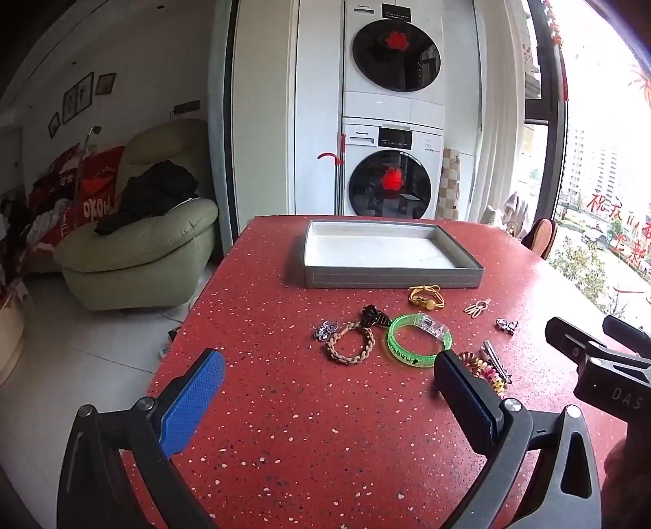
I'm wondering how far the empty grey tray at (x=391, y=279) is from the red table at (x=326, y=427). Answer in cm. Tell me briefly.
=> Around 23.2 cm, point to point.
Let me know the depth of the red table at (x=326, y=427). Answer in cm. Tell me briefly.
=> It's 18.4 cm away.
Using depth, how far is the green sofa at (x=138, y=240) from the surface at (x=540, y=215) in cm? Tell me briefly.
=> Around 194.1 cm, point to point.
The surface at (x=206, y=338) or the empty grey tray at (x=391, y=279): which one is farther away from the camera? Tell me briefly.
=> The empty grey tray at (x=391, y=279) is deeper.
